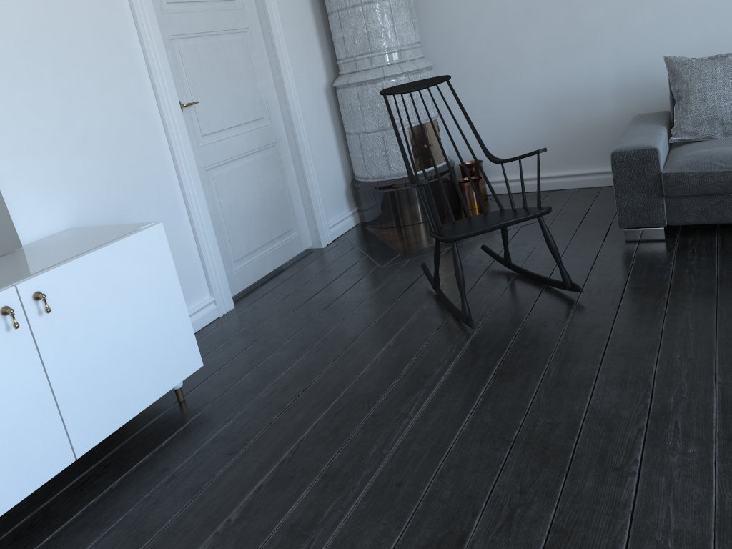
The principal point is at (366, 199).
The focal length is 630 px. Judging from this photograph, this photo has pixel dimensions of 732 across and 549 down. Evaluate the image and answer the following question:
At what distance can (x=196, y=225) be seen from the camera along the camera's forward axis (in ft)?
10.7

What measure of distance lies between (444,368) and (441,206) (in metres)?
2.11

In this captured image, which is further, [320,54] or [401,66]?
[320,54]

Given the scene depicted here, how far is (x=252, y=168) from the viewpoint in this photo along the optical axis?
12.5ft

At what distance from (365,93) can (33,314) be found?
2692mm

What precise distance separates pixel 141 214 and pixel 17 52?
0.88m

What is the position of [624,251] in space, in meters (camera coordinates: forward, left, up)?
(3.09, -1.27, -0.26)

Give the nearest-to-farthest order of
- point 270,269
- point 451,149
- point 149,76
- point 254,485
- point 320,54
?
point 254,485, point 149,76, point 270,269, point 320,54, point 451,149

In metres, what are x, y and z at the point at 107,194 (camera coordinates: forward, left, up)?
(2.86, 1.17, 0.02)

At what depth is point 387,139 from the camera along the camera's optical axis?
13.9 feet

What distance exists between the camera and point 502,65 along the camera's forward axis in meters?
4.39

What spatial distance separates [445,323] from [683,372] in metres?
0.98

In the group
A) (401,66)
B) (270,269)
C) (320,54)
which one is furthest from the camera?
(320,54)

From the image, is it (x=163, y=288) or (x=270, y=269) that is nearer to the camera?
(x=163, y=288)

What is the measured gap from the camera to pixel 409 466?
1.85 metres

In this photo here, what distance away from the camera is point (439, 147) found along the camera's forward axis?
4.39 m

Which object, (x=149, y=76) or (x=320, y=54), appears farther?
(x=320, y=54)

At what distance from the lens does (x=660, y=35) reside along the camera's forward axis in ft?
12.7

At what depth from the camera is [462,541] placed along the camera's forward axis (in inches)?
60.4

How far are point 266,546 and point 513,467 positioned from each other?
0.70m

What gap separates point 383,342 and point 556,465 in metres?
1.06

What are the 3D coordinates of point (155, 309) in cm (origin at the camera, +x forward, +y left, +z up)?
(235, 79, -41)

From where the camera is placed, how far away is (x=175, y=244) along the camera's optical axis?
3.18m
